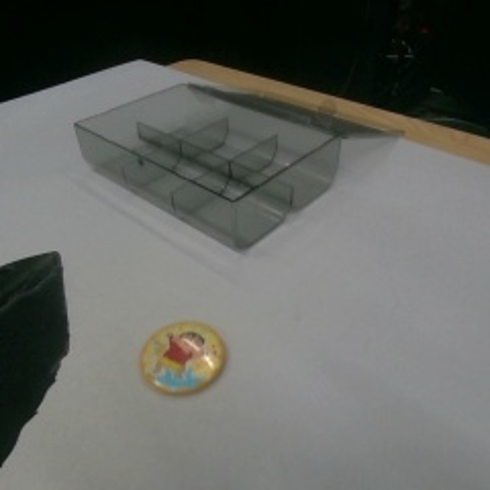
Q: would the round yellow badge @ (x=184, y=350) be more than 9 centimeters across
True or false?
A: false
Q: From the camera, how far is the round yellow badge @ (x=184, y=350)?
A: about 23 centimeters
